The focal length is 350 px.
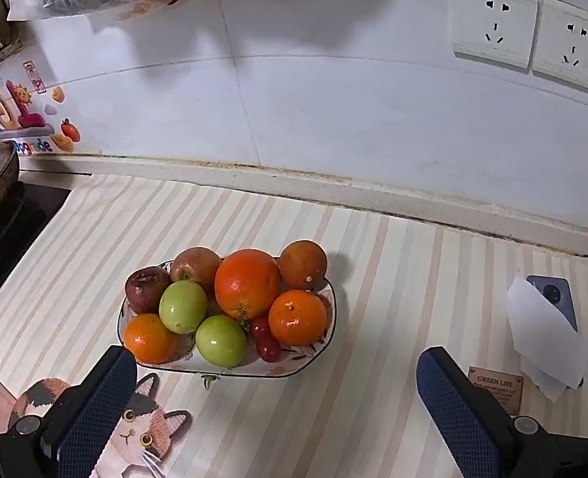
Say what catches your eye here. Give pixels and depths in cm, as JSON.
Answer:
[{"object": "tissue", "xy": [548, 325], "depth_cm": 32.7}]

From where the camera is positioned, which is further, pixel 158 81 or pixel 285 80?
pixel 158 81

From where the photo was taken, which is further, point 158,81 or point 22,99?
point 22,99

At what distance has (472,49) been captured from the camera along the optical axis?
0.971 feet

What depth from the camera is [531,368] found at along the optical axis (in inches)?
12.60

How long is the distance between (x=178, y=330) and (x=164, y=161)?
35.6 cm

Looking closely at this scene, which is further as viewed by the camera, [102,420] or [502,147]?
[502,147]

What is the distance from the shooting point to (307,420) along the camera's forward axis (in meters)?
0.337

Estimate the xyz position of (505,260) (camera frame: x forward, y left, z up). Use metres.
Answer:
(0.431, -0.295, -0.028)

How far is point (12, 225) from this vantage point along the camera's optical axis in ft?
1.867

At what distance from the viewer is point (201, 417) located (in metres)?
0.347

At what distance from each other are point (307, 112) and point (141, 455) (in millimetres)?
463

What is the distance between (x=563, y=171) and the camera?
1.151 feet

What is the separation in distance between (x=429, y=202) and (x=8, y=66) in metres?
0.852

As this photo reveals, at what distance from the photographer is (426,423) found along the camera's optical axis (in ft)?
1.038

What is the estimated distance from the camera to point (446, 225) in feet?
1.599

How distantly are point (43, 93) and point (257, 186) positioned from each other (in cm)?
49.9

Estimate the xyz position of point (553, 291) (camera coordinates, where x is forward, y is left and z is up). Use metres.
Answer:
(0.380, -0.350, -0.066)
